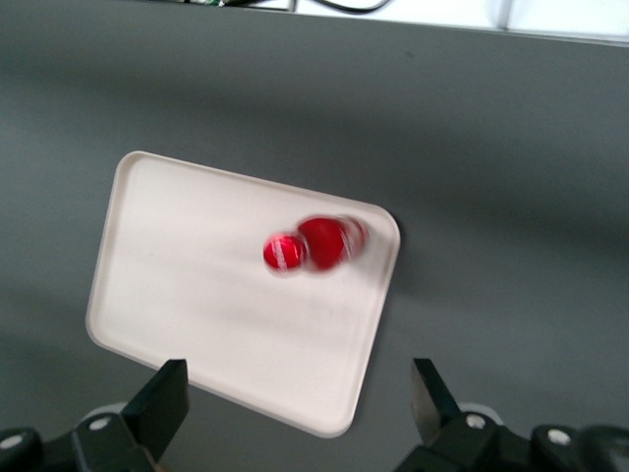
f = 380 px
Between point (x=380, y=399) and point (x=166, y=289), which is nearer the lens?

Point (x=380, y=399)

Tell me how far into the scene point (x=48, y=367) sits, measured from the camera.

Approx. 0.542 m

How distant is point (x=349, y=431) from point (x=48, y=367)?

Approx. 0.440 m

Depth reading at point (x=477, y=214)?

Approx. 0.401 m

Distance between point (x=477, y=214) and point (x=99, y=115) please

Approx. 0.503 m

